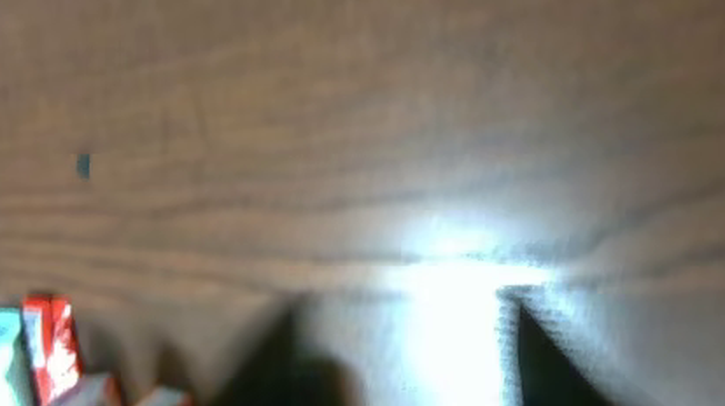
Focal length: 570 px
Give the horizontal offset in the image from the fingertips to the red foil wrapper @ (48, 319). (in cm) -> 20.5 centimetres left
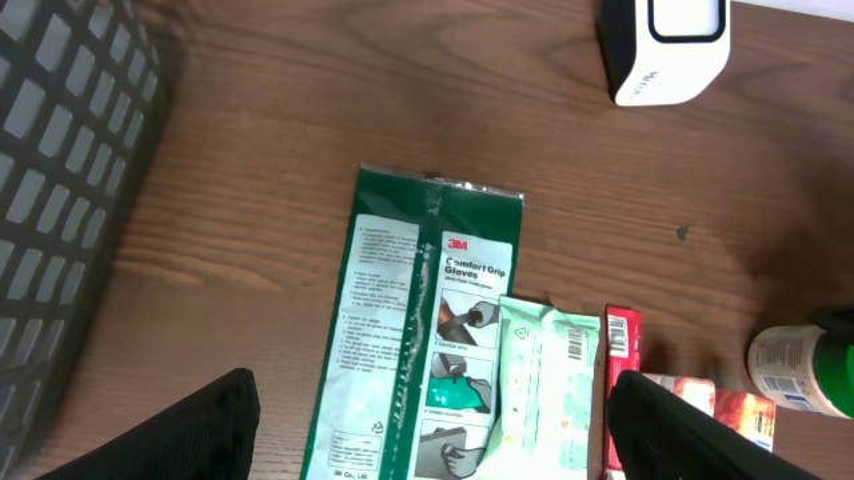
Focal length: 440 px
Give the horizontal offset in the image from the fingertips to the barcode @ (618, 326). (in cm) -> 15.4 centimetres right
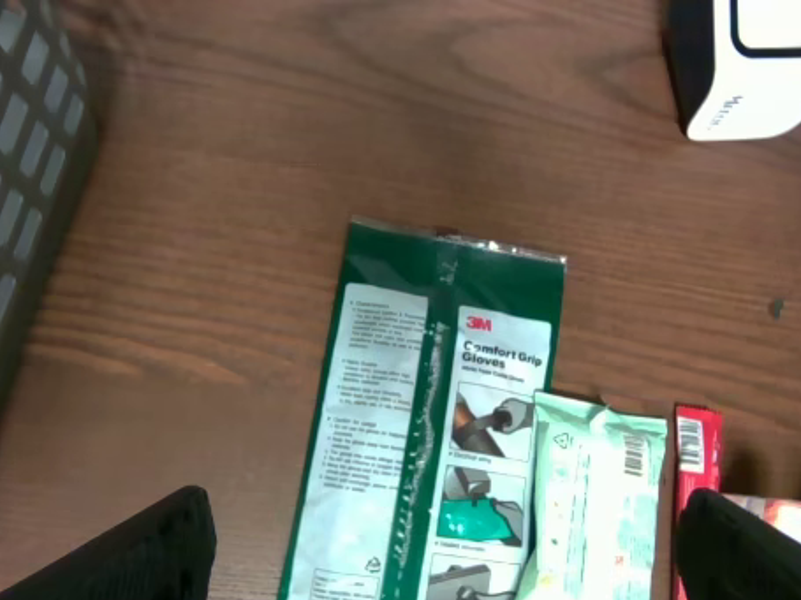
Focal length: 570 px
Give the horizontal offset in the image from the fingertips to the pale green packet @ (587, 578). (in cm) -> 7.9 centimetres right
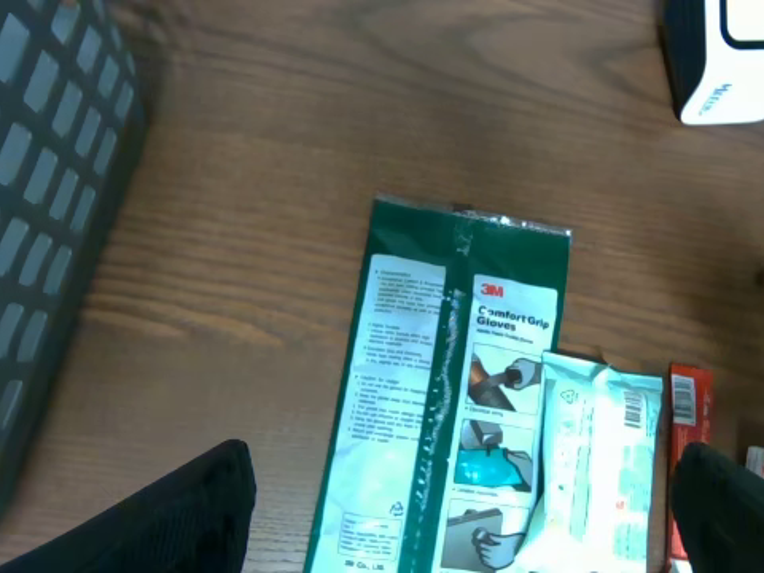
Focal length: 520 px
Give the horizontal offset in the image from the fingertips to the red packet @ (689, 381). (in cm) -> 16.0 centimetres right
